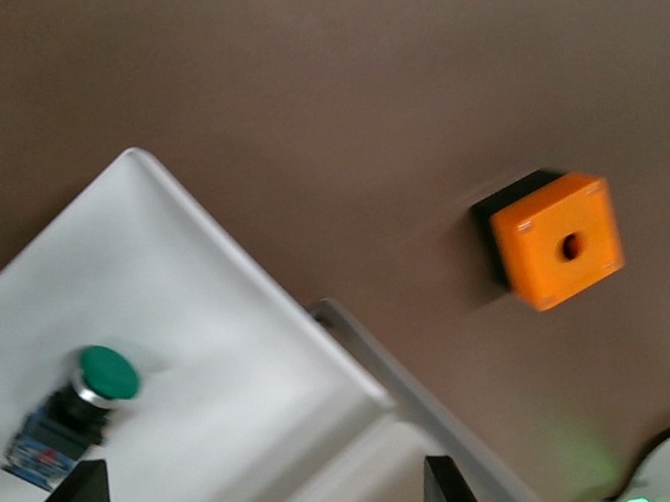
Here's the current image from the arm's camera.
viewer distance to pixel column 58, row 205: 34.5 cm
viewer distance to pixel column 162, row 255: 30.0 cm
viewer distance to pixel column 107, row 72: 33.4 cm
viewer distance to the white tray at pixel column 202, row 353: 32.6 cm
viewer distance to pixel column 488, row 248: 45.3 cm
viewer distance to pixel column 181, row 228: 29.8 cm
